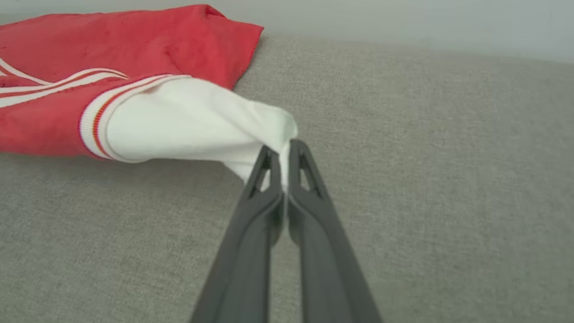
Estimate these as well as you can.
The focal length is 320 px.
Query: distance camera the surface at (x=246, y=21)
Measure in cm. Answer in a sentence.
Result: Seen from the camera, the surface at (x=246, y=21) lies at a depth of 49.2 cm.
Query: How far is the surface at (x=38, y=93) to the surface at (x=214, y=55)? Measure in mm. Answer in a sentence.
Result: The segment joining the surface at (x=38, y=93) and the surface at (x=214, y=55) has a length of 141 mm.
